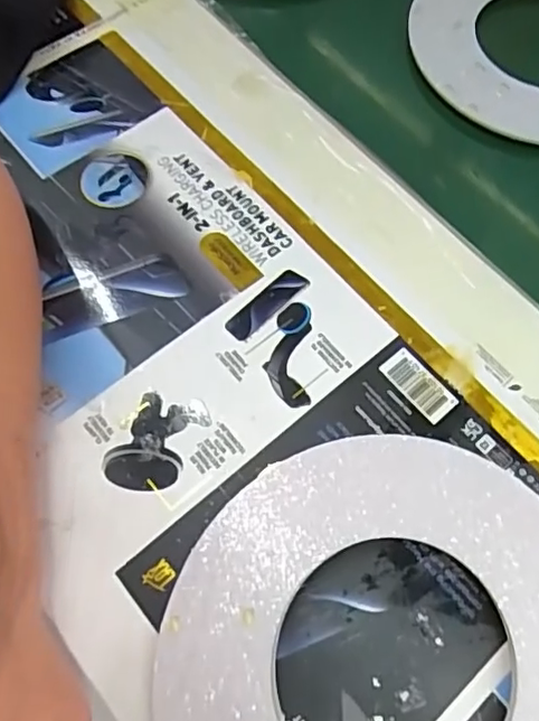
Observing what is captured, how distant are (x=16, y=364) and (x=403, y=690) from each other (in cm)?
24.5

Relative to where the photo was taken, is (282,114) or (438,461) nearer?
(438,461)

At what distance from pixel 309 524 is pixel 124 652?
97 millimetres

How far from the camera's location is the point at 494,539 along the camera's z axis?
0.926ft

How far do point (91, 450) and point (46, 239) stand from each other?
0.435ft

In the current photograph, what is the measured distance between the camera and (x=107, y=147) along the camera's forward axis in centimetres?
40.5

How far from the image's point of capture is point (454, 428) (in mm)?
318

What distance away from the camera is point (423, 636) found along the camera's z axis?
282mm

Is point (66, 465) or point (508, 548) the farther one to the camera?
point (66, 465)

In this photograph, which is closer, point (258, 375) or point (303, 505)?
point (303, 505)

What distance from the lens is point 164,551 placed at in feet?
1.002

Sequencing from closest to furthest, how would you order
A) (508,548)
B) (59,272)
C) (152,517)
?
(508,548)
(152,517)
(59,272)

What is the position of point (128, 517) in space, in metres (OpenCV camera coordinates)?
(-0.066, 0.075, 0.315)

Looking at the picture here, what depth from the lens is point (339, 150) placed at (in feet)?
1.259

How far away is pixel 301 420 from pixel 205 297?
88mm

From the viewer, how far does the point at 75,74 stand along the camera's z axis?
43.3 cm

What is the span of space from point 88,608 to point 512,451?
21.6cm

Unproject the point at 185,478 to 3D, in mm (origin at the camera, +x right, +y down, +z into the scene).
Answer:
(-40, 58, 320)

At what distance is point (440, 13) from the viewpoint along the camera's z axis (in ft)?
1.403

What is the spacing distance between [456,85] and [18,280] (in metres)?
0.295

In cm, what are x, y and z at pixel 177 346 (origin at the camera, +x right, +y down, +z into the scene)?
(-4.7, -0.7, 34.4)

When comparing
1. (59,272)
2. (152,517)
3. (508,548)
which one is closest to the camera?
(508,548)

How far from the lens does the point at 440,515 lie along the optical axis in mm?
289
